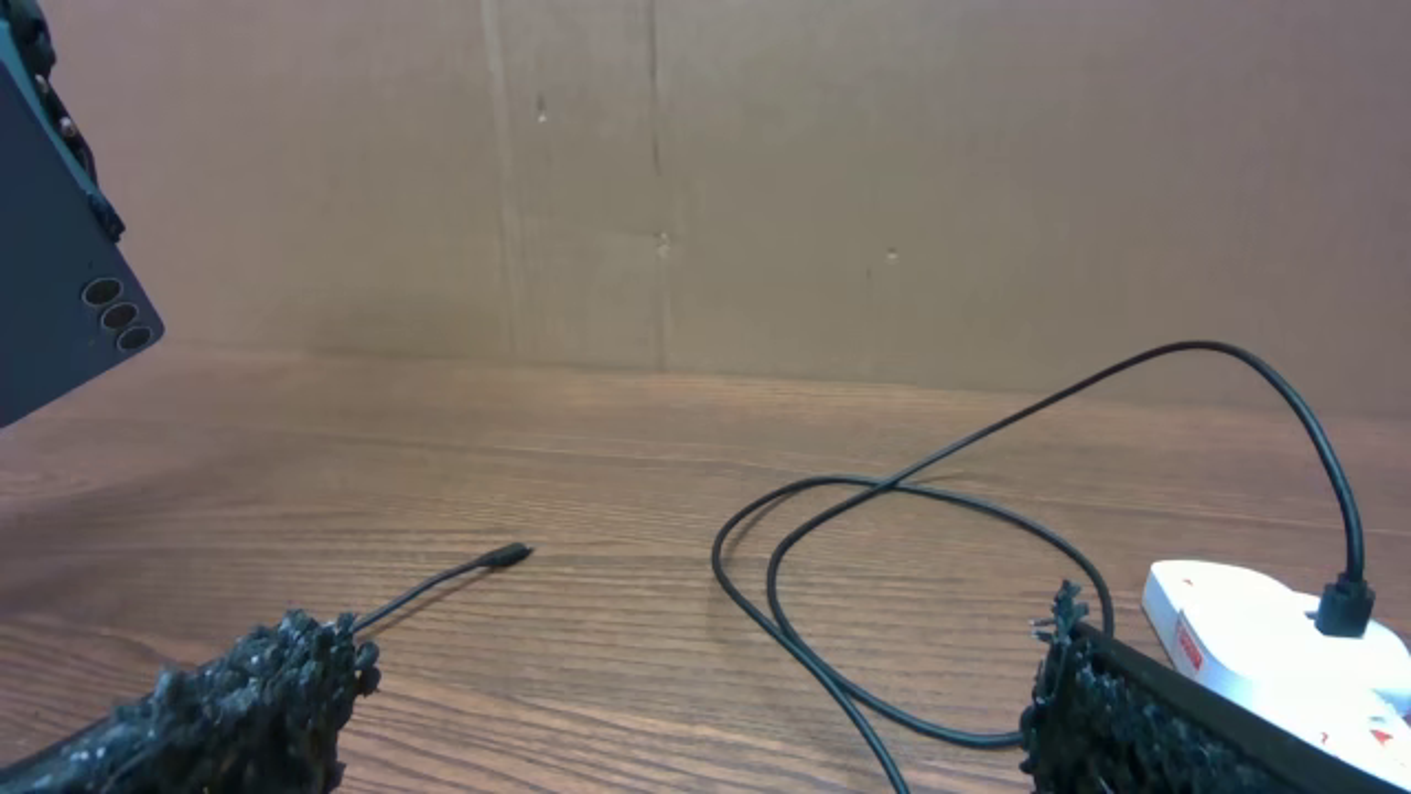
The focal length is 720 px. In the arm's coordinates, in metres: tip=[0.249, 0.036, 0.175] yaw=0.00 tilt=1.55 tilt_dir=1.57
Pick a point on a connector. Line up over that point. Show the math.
Connector: pixel (1345, 607)
Where the gripper would land: below the image
Error right in the image ≈ 0.234 m
Error up in the image ≈ 0.133 m
Image right, in the arm's axes = (cos(yaw), sin(yaw)) = (cos(0.00), sin(0.00)) = (1.000, 0.000)
Image up, in the arm's axes = (-sin(yaw), cos(yaw)) = (0.000, 1.000)
Move = error right × image right + error up × image up = 0.234 × (1.000, 0.000) + 0.133 × (0.000, 1.000) = (0.234, 0.133) m
Target = tip + move = (0.249, 0.036) + (0.234, 0.133) = (0.483, 0.169) m
Length of the move = √(0.234² + 0.133²) = 0.269 m
Lined up before moving (within 0.02 m)? 0.269 ≥ 0.02, so no
